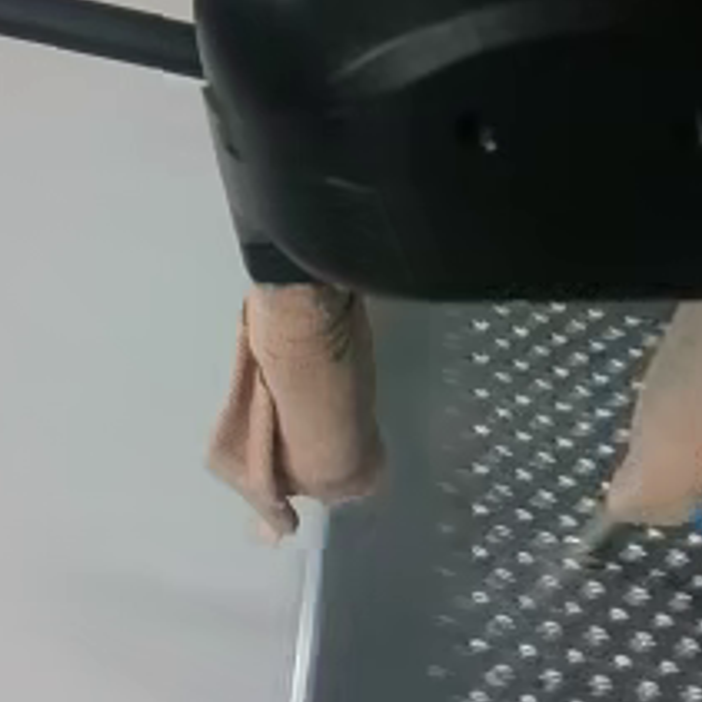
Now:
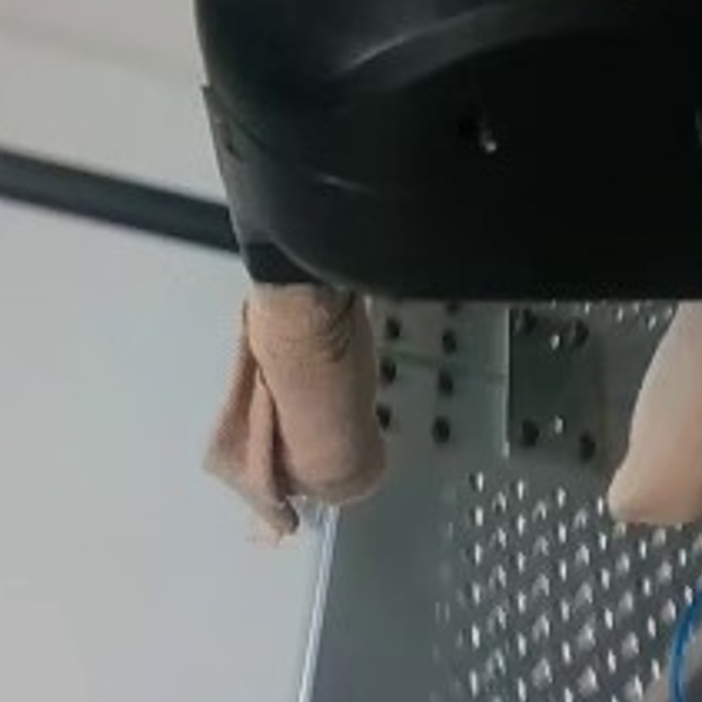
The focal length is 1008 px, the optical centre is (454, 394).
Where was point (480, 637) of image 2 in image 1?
[494, 438]
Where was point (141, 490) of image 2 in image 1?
[162, 312]
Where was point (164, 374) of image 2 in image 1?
[172, 200]
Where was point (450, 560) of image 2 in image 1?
[462, 370]
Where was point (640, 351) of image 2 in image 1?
hidden
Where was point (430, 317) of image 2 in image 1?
hidden
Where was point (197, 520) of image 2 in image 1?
[219, 338]
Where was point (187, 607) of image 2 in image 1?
[218, 417]
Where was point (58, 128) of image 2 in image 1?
out of view
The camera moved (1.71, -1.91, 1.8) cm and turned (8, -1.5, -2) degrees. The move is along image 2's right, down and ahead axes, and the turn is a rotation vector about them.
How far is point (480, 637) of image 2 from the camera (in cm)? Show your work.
In image 1: (494, 438)
Lens distortion: small
Corrected for the turn = (494, 438) rotated by (-8, 1.5, 2) degrees = (517, 583)
Shift in y = 583 − 637 = -54 px
Pixels from centre = 583 − 394 = 189 px
Depth = (focal length × move down − pixels from centre × move ahead) / shift = (1008 × (-1.91) − 189 × 1.8) / (-54) = (-1925.28 − 340.2) / (-54) = -2265.48 / (-54) = 42.0 cm
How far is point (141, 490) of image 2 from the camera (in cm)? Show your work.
In image 1: (162, 312)
Lens distortion: small
Corrected for the turn = (162, 312) rotated by (-8, 1.5, 2) degrees = (192, 443)
Shift in x = 192 − 141 = 51 px
Pixels from centre = 192 − 454 = -262 px
Depth = (focal length × move right − pixels from centre × move ahead) / shift = (1008 × 1.71 − (-262) × 1.8) / 51 = (1723.68 − (-471.6)) / 51 = 2195.28 / 51 = 43.0 cm
